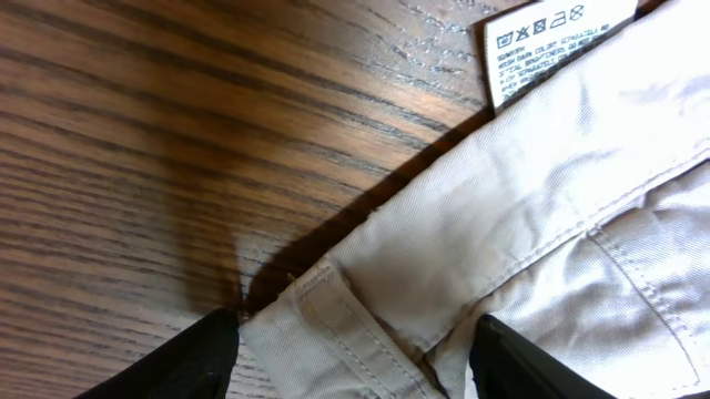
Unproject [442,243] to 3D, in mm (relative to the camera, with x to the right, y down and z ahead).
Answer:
(22, 11, 92)

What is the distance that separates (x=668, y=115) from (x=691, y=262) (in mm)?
44

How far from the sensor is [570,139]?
88 mm

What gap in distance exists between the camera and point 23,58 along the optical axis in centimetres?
7.2

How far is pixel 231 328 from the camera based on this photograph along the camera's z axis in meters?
0.092

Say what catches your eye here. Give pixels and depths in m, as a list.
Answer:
- white care tag (545, 50): 0.080 m

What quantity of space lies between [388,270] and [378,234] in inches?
0.41

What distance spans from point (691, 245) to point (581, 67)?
0.062 metres

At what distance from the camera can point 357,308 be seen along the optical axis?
0.093 meters

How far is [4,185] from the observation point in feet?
0.265

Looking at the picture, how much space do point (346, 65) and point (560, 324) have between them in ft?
0.299

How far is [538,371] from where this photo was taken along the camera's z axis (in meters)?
0.064

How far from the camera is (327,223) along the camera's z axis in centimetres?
9.3

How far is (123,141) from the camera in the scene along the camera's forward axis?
0.080m

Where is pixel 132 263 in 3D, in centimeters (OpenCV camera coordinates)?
(-5.7, 1.6, 9.1)
